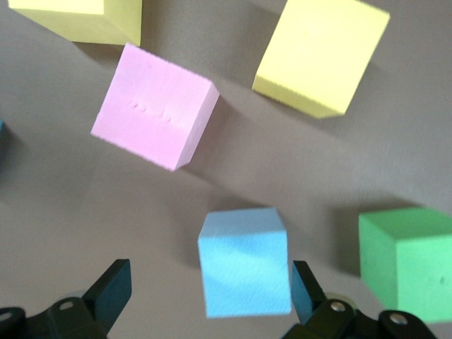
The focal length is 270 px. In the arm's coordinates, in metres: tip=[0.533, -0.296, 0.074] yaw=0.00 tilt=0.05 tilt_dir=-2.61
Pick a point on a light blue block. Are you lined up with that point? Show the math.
Light blue block: pixel (245, 262)
Going straight down, the gripper lands at: (214, 261)
Error right in the image ≈ 0.021 m
Error up in the image ≈ -0.001 m
Image right, in the arm's axes = (cos(yaw), sin(yaw)) = (cos(0.00), sin(0.00)) = (1.000, 0.000)
Image up, in the arm's axes = (-sin(yaw), cos(yaw)) = (0.000, 1.000)
Move = error right × image right + error up × image up = 0.021 × (1.000, 0.000) + (-0.001) × (0.000, 1.000) = (0.021, -0.001) m
Target = tip + move = (0.533, -0.296) + (0.021, -0.001) = (0.554, -0.297) m
Distance to move = √(0.021² + (-0.001)²) = 0.021 m
Lined up (within 0.02 m)? 0.021 ≥ 0.02, so no
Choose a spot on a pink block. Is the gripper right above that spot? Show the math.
Pink block: pixel (156, 106)
Going straight down, the gripper lands at: (214, 261)
Error right in the image ≈ -0.034 m
Error up in the image ≈ 0.103 m
Image right, in the arm's axes = (cos(yaw), sin(yaw)) = (cos(0.00), sin(0.00)) = (1.000, 0.000)
Image up, in the arm's axes = (-sin(yaw), cos(yaw)) = (0.000, 1.000)
Move = error right × image right + error up × image up = -0.034 × (1.000, 0.000) + 0.103 × (0.000, 1.000) = (-0.034, 0.103) m
Target = tip + move = (0.533, -0.296) + (-0.034, 0.103) = (0.499, -0.193) m
Distance to move = √((-0.034)² + 0.103²) = 0.108 m
Lined up (within 0.02 m)? 0.108 ≥ 0.02, so no
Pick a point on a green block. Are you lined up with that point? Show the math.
Green block: pixel (409, 262)
Going straight down, the gripper lands at: (214, 261)
Error right in the image ≈ 0.131 m
Error up in the image ≈ -0.002 m
Image right, in the arm's axes = (cos(yaw), sin(yaw)) = (cos(0.00), sin(0.00)) = (1.000, 0.000)
Image up, in the arm's axes = (-sin(yaw), cos(yaw)) = (0.000, 1.000)
Move = error right × image right + error up × image up = 0.131 × (1.000, 0.000) + (-0.002) × (0.000, 1.000) = (0.131, -0.002) m
Target = tip + move = (0.533, -0.296) + (0.131, -0.002) = (0.664, -0.298) m
Distance to move = √(0.131² + (-0.002)²) = 0.131 m
Lined up (within 0.02 m)? 0.131 ≥ 0.02, so no
